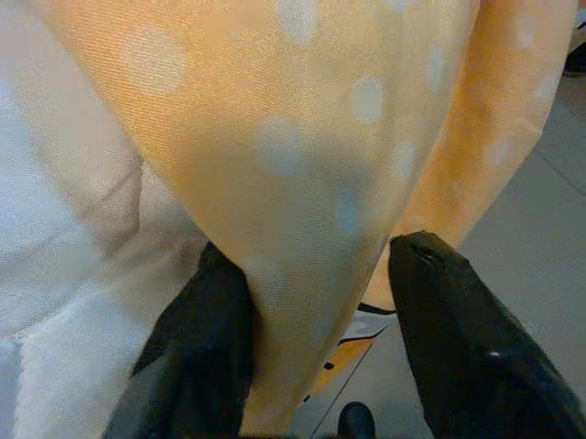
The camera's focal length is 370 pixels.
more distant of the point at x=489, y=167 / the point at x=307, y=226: The point at x=489, y=167.
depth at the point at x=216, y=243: 2.8 inches.
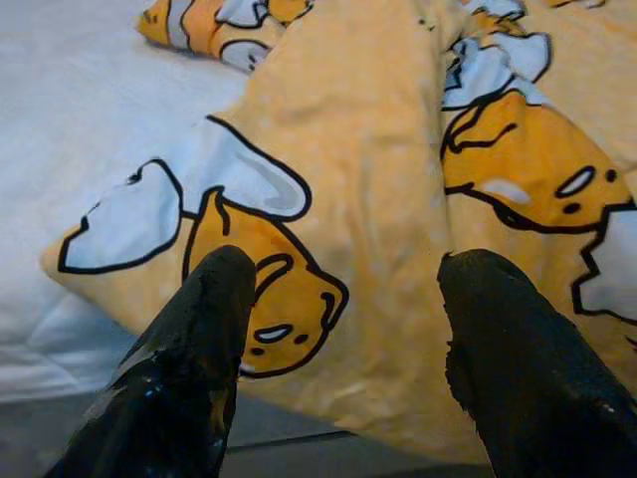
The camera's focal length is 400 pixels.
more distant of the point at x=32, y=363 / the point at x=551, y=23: The point at x=551, y=23.
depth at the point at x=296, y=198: 12.5 inches.
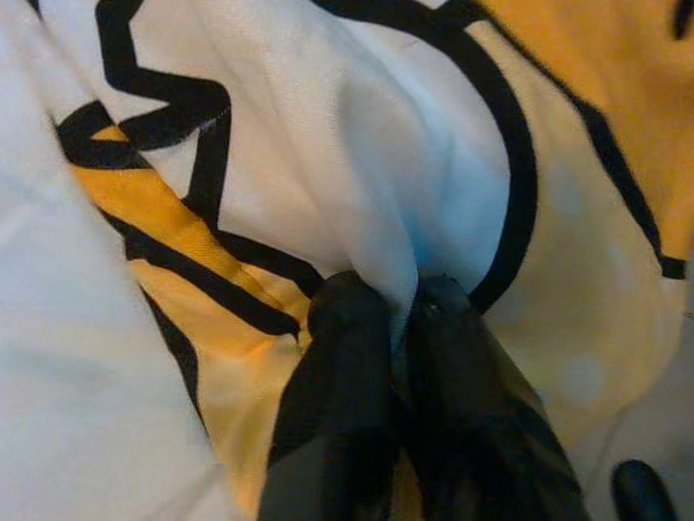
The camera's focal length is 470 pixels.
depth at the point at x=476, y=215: 3.6 inches.
